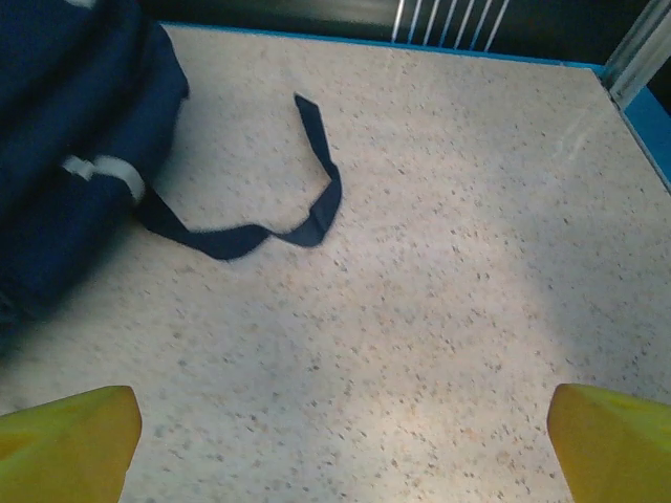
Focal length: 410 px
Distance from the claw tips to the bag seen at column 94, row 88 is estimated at 0.25 m.
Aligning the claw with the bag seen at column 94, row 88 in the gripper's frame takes 0.15 m left and 0.05 m up.
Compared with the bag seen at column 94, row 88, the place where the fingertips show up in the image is lower.
